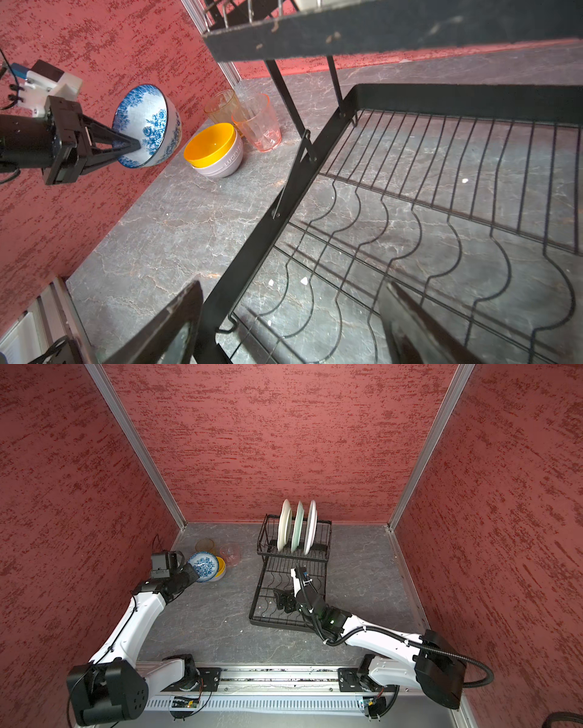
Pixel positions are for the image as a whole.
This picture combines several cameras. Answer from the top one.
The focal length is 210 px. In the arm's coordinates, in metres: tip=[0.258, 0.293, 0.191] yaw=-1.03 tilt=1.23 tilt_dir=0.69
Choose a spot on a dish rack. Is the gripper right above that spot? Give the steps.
Dish rack: at (473, 94)
Going straight down, the gripper lands at: (351, 337)
Gap right in the image ~ 0.212 m
Gap up in the image ~ 0.221 m
Image right, in the arm's axes = (cos(yaw), sin(yaw)) = (cos(-1.03), sin(-1.03)) = (0.515, -0.857)
Image up, in the arm's axes = (-sin(yaw), cos(yaw)) = (0.857, 0.515)
Move = gap right * image right + gap up * image up = 0.212 * (0.515, -0.857) + 0.221 * (0.857, 0.515) = (0.299, -0.068) m
New position = tip + move = (0.258, 0.293) + (0.299, -0.068) = (0.557, 0.225) m
Length of the move = sqrt(0.299**2 + (-0.068)**2) = 0.307 m
Lined up (within 0.02 m)? 0.307 >= 0.02, so no
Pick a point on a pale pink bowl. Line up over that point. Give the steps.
Pale pink bowl: at (227, 164)
Going straight down, the gripper lands at: (351, 337)
Gap right in the image ~ -0.175 m
Gap up in the image ~ 0.259 m
Image right, in the arm's axes = (cos(yaw), sin(yaw)) = (cos(-1.03), sin(-1.03)) = (0.515, -0.857)
Image up, in the arm's axes = (-sin(yaw), cos(yaw)) = (0.857, 0.515)
Move = gap right * image right + gap up * image up = -0.175 * (0.515, -0.857) + 0.259 * (0.857, 0.515) = (0.132, 0.283) m
New position = tip + move = (0.258, 0.293) + (0.132, 0.283) = (0.390, 0.576) m
Length of the move = sqrt(0.132**2 + 0.283**2) = 0.312 m
Lined up before moving (within 0.02 m)? 0.312 >= 0.02, so no
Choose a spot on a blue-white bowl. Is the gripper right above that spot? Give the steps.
Blue-white bowl: at (142, 123)
Going straight down, the gripper lands at: (351, 337)
Gap right in the image ~ -0.251 m
Gap up in the image ~ 0.260 m
Image right, in the arm's axes = (cos(yaw), sin(yaw)) = (cos(-1.03), sin(-1.03)) = (0.515, -0.857)
Image up, in the arm's axes = (-sin(yaw), cos(yaw)) = (0.857, 0.515)
Move = gap right * image right + gap up * image up = -0.251 * (0.515, -0.857) + 0.260 * (0.857, 0.515) = (0.094, 0.349) m
New position = tip + move = (0.258, 0.293) + (0.094, 0.349) = (0.352, 0.642) m
Length of the move = sqrt(0.094**2 + 0.349**2) = 0.361 m
Lined up (within 0.02 m)? 0.361 >= 0.02, so no
